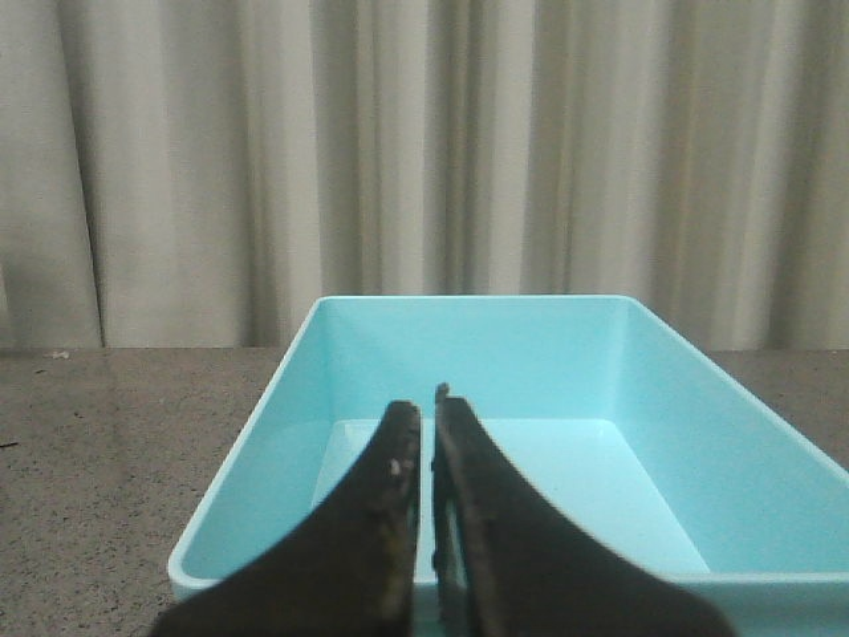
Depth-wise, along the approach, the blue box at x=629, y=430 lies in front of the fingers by 30 cm.
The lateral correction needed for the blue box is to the right.
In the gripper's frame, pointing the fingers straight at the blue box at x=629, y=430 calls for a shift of 15 cm to the right and 18 cm down.
